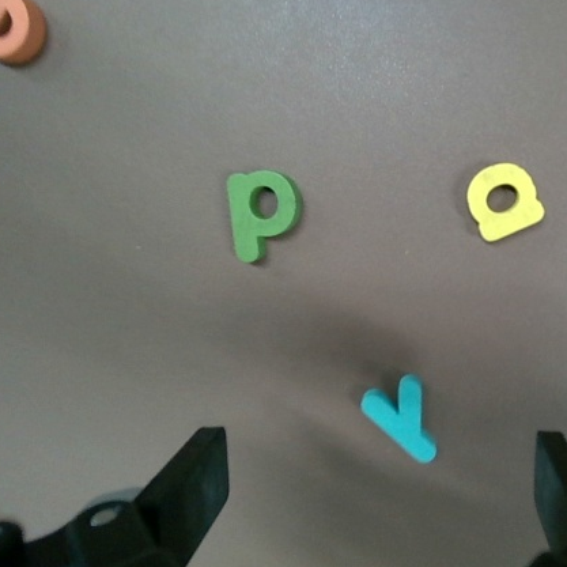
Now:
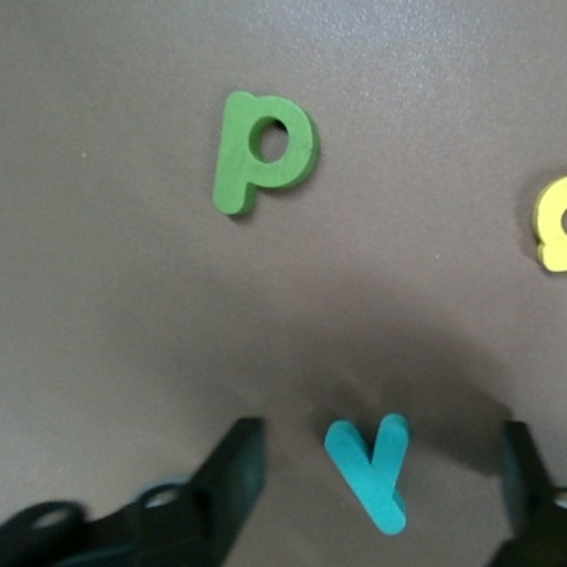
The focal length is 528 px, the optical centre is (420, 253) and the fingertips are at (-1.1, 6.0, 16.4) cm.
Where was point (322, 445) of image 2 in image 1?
[360, 410]
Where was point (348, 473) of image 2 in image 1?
[383, 425]
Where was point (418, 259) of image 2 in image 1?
[393, 258]
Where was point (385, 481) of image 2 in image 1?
[412, 424]
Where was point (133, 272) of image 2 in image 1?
[194, 321]
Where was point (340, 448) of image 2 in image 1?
[373, 408]
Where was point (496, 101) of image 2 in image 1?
[419, 127]
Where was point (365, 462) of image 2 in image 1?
[393, 414]
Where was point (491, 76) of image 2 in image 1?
[410, 111]
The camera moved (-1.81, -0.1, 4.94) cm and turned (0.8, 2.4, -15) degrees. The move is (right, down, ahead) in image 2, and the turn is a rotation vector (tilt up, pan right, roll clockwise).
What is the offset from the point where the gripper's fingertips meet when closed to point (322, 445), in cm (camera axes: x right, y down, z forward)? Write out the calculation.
Match in image 1: (360, 410)
Lens distortion: small
With the camera's turn undone = (360, 410) rotated by (-0.8, -2.4, 15) degrees = (297, 395)
Disparity in y = 395 - 445 = -50 px
Pixels from centre = 395 - 253 = 142 px
Depth = (focal length * move down - pixels from centre * move ahead) / disparity = (528 * (-0.1) - 142 * 4.94) / (-50) = (-52.8 - 701.48) / (-50) = -754.28 / (-50) = 15.1 cm
Right of the camera = (x - centre x) * depth / focal length = (322 - 420) * 15.1 / 528 = -2.8 cm
Down from the camera = (y - centre y) * depth / focal length = (445 - 253) * 15.1 / 528 = 5.5 cm
Offset = (right, down, depth) - fingertips = (-2.8, 5.5, 15.1) - (-1.1, 6.0, 16.4) = (-1.7, -0.5, -1.3) cm
Is that point where the fingertips would close? yes
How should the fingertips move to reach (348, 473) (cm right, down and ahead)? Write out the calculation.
Match in image 1: (383, 425)
Lens distortion: small
With the camera's turn undone = (383, 425) rotated by (-0.8, -2.4, 15) degrees = (316, 416)
Disparity in y = 416 - 473 = -57 px
Pixels from centre = 416 - 253 = 163 px
Depth = (focal length * move down - pixels from centre * move ahead) / disparity = (528 * (-0.1) - 163 * 4.94) / (-57) = (-52.8 - 805.22) / (-57) = -858.02 / (-57) = 15.1 cm
Right of the camera = (x - centre x) * depth / focal length = (348 - 420) * 15.1 / 528 = -2.1 cm
Down from the camera = (y - centre y) * depth / focal length = (473 - 253) * 15.1 / 528 = 6.3 cm
Offset = (right, down, depth) - fingertips = (-2.1, 6.3, 15.1) - (-1.1, 6.0, 16.4) = (-1.0, 0.3, -1.3) cm
Is that point where the fingertips would close? yes
